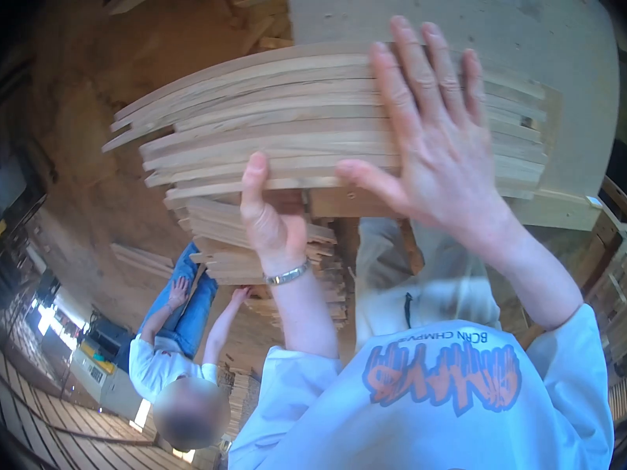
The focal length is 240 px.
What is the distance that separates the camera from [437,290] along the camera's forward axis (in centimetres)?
43.3

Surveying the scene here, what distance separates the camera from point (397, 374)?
0.711 ft

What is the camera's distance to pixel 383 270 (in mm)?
571

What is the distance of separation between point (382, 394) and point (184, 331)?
1.139 m

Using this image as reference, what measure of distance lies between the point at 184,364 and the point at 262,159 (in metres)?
0.912

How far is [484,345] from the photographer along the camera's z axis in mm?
208

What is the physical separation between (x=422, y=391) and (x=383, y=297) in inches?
12.71

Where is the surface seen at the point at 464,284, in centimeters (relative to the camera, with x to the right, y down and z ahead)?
(30.4, 9.7, 41.0)

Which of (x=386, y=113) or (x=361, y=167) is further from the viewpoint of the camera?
(x=361, y=167)

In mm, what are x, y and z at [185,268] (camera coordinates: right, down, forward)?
(-648, 160, 1084)

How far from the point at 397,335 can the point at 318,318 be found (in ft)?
0.362

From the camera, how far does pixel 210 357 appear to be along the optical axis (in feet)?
2.816

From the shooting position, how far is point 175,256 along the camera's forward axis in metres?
1.765

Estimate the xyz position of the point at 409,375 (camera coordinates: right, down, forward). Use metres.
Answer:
(0.099, 0.145, 0.206)

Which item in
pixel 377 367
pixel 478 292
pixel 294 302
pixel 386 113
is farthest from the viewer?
pixel 478 292

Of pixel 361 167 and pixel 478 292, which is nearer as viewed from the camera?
pixel 361 167

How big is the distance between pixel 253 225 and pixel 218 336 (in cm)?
85.9

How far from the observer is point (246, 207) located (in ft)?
0.728

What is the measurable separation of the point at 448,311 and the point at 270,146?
41.5 cm

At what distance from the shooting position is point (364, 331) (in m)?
0.488

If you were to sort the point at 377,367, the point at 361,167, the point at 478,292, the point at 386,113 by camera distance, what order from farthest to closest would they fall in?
the point at 478,292, the point at 377,367, the point at 361,167, the point at 386,113

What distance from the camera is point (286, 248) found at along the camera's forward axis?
0.844ft

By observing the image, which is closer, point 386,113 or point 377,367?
point 386,113
